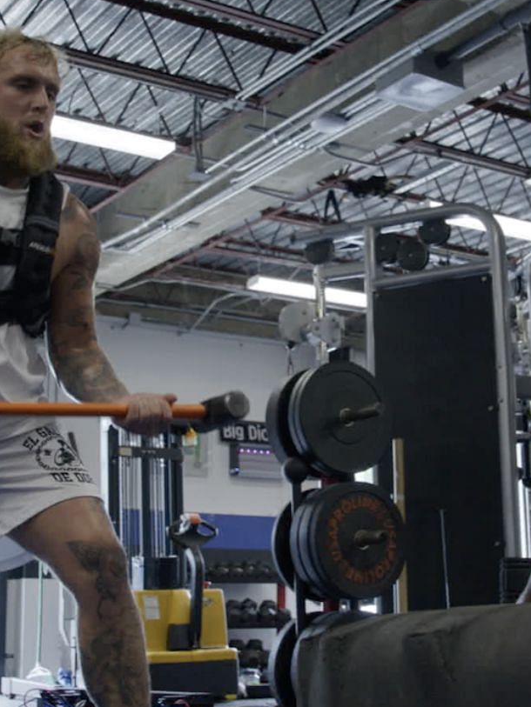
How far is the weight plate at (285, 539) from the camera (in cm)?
322.3
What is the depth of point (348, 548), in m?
2.873
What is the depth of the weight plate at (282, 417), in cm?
301.4
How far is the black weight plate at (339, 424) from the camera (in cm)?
298.8
